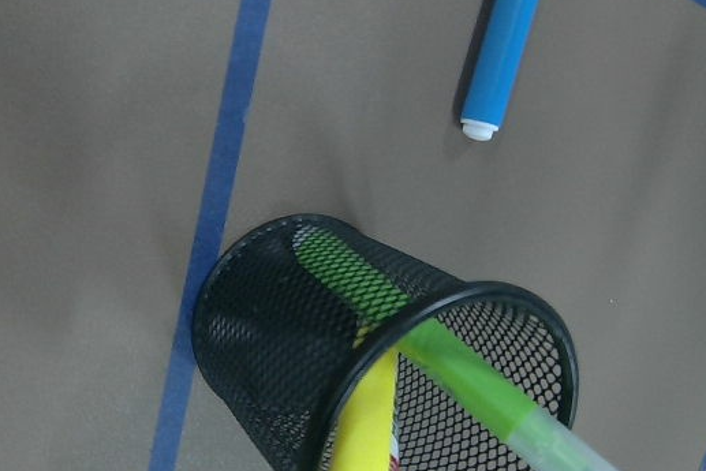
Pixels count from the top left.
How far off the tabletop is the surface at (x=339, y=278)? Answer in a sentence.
It's 1.8 inches up.
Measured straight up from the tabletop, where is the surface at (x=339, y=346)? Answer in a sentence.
It's 2.5 inches up.
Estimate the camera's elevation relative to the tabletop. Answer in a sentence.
The camera is at 8.0 inches.
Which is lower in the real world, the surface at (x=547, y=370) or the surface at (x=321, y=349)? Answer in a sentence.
It's the surface at (x=321, y=349).
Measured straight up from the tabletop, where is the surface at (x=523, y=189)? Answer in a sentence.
It's 0.0 inches up.
